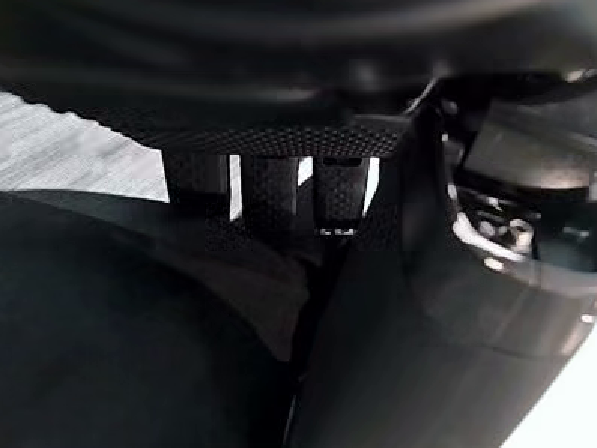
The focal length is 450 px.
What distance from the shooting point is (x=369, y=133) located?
3.25 inches

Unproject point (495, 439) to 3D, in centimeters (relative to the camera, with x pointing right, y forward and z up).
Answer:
(3.5, 7.8, -3.9)

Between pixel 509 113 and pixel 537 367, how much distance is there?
0.127 ft

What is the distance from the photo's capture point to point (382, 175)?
80 millimetres

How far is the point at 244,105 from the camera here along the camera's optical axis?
0.217 feet

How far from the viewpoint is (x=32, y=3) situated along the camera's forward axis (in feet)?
0.18

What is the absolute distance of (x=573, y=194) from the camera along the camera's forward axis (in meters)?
0.07

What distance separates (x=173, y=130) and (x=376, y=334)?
0.178 ft

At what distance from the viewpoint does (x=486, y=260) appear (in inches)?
2.36

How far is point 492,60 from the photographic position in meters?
0.05

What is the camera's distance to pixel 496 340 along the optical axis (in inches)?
2.59

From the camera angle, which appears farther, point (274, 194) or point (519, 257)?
point (274, 194)

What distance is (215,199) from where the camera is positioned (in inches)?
5.04

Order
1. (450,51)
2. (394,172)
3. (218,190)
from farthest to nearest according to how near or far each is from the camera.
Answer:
(218,190) → (394,172) → (450,51)

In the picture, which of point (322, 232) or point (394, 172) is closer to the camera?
point (394, 172)

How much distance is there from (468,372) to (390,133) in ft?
0.14

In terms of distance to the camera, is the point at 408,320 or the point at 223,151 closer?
the point at 408,320

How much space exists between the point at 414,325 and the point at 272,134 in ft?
0.14

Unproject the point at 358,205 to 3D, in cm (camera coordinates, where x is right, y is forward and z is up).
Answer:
(1.7, 12.4, 0.5)

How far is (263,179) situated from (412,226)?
0.212 ft

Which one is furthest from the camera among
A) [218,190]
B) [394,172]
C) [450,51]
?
[218,190]

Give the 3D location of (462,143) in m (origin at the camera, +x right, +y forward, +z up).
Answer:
(0.025, 0.068, 0.012)

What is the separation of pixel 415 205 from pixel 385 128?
1.8cm
